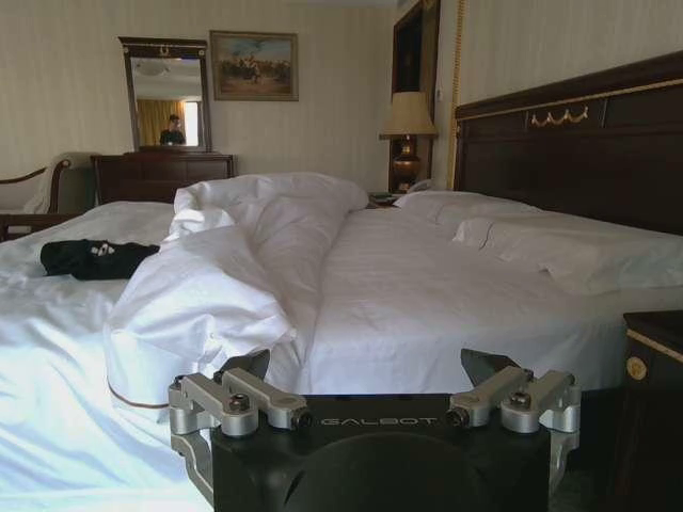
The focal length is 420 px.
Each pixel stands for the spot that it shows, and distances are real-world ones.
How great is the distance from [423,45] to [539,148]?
1.863 meters

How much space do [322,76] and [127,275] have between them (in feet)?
11.801

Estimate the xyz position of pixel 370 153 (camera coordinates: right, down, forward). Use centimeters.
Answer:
(28.4, -112.8, 435.3)

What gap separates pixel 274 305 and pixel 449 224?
152.2 centimetres

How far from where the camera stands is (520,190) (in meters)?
2.050

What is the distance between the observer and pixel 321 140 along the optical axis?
13.913ft

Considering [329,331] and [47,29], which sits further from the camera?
[47,29]

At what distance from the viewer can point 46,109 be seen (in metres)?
3.761

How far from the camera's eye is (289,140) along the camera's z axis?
4.188 m

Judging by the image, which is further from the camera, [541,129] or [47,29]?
[47,29]

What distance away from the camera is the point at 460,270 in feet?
3.999

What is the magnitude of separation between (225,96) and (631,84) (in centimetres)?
346.8

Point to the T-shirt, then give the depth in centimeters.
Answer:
[98,256], 106.9 centimeters

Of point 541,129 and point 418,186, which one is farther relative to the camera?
point 418,186

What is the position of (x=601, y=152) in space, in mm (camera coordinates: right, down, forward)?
(947, -405, 1533)

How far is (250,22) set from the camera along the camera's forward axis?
3.871 m

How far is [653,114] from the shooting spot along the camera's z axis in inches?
51.85

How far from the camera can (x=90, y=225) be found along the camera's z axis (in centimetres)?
161.5
